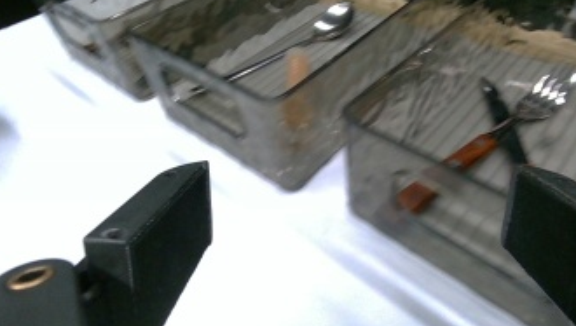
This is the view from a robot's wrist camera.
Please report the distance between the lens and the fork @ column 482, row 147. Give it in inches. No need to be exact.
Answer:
~10 inches.
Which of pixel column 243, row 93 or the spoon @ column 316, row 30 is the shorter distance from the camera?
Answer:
Pixel column 243, row 93.
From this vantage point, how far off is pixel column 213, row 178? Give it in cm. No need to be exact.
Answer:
~27 centimetres.
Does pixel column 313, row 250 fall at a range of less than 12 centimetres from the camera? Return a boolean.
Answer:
False
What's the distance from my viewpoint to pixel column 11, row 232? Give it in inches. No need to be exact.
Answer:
~10 inches.
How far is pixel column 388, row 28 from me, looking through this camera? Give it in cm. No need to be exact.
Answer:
~24 centimetres.
